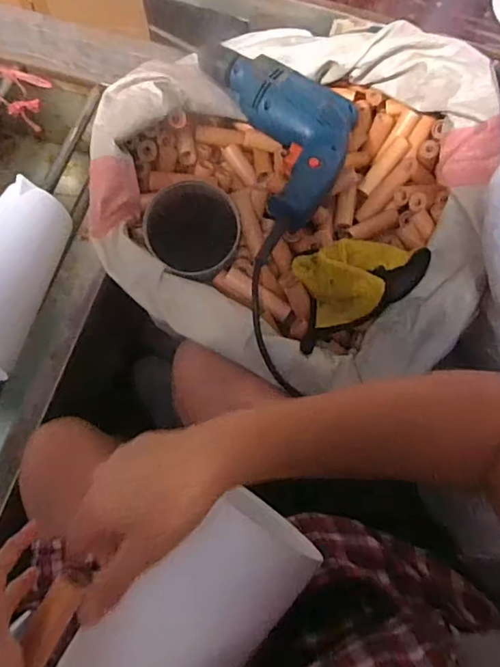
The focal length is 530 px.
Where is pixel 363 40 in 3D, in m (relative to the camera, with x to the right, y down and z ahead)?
(0.126, -0.328, 0.589)

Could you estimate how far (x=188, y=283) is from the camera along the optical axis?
538mm

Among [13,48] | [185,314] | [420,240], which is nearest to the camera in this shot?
[185,314]

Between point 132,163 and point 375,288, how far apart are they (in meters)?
0.288

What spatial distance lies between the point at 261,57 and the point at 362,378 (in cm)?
39.5

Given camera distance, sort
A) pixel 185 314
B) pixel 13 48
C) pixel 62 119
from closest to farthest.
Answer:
pixel 185 314 < pixel 13 48 < pixel 62 119

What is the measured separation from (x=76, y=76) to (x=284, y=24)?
35.7 cm

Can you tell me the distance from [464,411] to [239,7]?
60.4cm

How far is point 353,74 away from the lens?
24.12 inches

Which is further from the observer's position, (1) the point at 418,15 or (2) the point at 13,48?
(2) the point at 13,48

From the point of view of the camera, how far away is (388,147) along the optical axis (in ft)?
2.150

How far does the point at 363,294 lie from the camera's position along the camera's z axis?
54.7 cm

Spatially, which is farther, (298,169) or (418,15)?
(418,15)

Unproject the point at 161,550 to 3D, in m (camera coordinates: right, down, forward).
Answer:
(-0.053, 0.130, 0.316)

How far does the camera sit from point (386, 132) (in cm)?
65.5

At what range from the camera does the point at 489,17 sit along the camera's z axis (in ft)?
2.087

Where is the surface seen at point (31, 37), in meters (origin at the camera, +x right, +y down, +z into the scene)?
(-0.327, -0.441, 0.787)

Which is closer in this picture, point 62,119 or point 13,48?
point 13,48

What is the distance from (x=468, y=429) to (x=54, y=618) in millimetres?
293

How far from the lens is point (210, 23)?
109.3 centimetres

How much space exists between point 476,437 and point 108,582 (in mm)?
241

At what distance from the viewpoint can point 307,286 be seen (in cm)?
55.9

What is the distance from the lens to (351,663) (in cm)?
30.7
